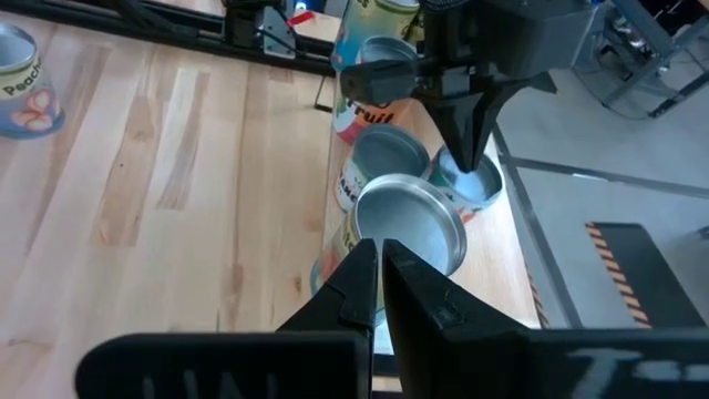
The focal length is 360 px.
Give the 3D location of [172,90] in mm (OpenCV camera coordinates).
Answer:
(-249, -152, 500)

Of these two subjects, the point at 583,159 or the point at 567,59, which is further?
the point at 583,159

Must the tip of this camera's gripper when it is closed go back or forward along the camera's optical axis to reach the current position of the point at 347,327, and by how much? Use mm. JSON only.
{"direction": "back", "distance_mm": 49}

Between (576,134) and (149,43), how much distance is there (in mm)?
2688

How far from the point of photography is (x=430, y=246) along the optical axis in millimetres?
201

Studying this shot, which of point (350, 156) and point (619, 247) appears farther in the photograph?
point (619, 247)

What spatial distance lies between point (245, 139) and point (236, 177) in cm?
6.7

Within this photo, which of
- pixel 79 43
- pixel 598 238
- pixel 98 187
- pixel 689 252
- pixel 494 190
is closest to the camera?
pixel 494 190

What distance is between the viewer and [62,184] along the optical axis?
1.263 feet

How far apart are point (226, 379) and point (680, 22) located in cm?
366.5

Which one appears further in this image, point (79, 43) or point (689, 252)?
point (689, 252)

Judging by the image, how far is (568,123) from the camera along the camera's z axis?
2.512 metres

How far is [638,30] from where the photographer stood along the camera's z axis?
2631 mm

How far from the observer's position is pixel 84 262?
1.156 ft

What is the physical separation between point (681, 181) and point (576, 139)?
0.890 m

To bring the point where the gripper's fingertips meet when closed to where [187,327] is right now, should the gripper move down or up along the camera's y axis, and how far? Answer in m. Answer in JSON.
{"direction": "down", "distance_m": 0.106}

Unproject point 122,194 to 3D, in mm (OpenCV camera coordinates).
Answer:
(-255, -6, 400)

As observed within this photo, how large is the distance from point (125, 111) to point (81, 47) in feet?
0.426

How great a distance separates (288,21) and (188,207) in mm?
368

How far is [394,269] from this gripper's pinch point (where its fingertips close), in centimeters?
2.3

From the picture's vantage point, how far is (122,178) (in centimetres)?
40.9

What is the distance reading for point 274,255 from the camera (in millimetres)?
420

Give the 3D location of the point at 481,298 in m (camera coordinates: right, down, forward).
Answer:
(0.110, 0.083, 0.304)

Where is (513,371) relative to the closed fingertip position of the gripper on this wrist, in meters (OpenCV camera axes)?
(0.006, -0.001, -0.072)

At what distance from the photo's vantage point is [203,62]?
0.548m

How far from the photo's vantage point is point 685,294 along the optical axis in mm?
1927

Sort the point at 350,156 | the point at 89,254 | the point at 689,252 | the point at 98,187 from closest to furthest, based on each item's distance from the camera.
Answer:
the point at 350,156, the point at 89,254, the point at 98,187, the point at 689,252
